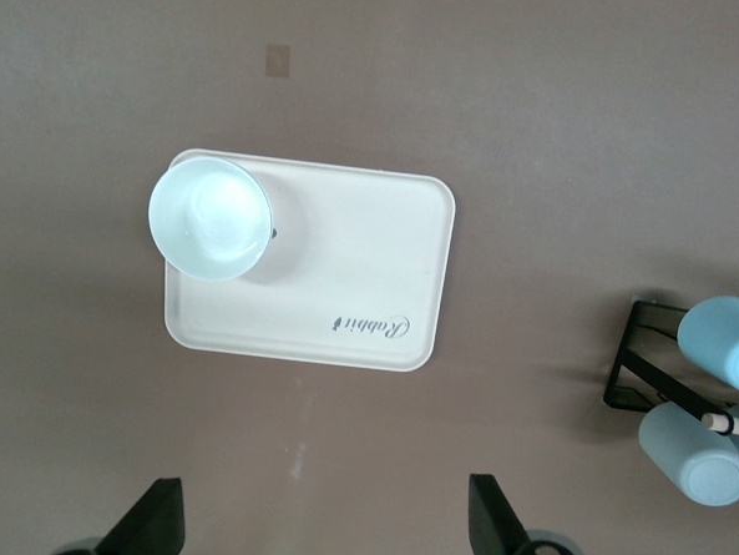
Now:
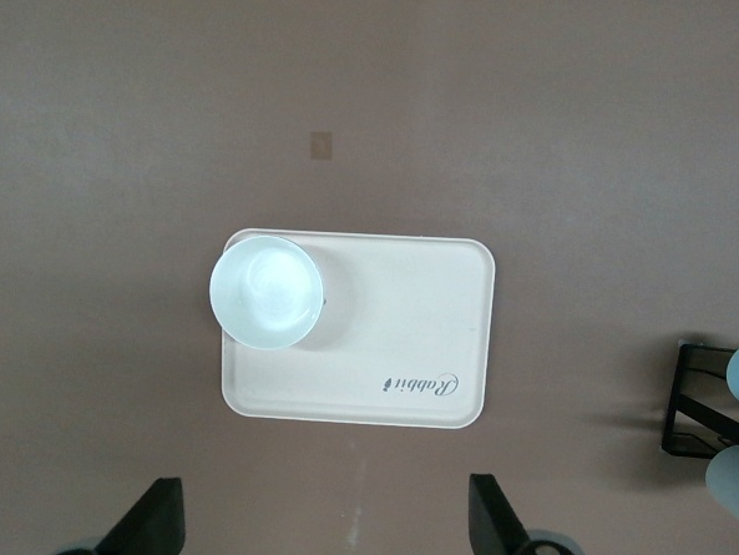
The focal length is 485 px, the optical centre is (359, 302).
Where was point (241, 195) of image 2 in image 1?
[187, 110]
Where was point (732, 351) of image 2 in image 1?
[684, 310]
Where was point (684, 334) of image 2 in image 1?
[639, 291]
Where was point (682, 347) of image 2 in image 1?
[635, 303]
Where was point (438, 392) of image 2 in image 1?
[388, 334]
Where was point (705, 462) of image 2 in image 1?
[641, 415]
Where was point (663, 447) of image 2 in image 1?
[604, 399]
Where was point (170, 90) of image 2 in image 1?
out of view
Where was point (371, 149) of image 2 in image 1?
[333, 68]
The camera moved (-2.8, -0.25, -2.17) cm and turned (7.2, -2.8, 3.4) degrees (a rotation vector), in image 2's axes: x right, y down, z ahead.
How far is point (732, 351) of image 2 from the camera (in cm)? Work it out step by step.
In image 1: (684, 310)
Lens distortion: small
With the camera's turn undone = (684, 310) rotated by (-7.2, 2.8, -3.4) degrees = (724, 352)
Shift in x = 724 - 732 = -8 px, too small to triangulate
Depth ~ 54.4 cm
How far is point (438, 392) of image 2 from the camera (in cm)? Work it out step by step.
In image 1: (388, 334)
Lens distortion: small
With the camera's turn undone = (388, 334) rotated by (-7.2, 2.8, -3.4) degrees = (416, 394)
Shift in x = 416 - 438 = -22 px
Pixels from centre = 416 - 359 = 57 px
Depth = (focal length * move right - pixels from centre * move ahead) / shift = (485 * (-2.8) - 57 * (-2.17)) / (-22) = (-1358 - (-123.69)) / (-22) = -1234.31 / (-22) = 56.1 cm
